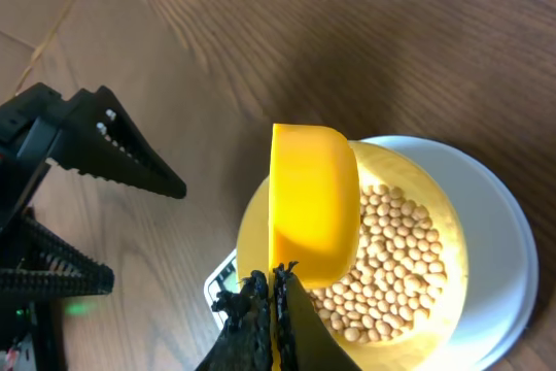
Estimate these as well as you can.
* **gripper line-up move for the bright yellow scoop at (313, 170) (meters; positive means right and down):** [0.018, -0.027]
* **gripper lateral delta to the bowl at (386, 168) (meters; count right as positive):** 0.065
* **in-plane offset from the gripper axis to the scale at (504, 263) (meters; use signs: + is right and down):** [0.118, 0.031]
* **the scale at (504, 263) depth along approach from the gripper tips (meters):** 0.060
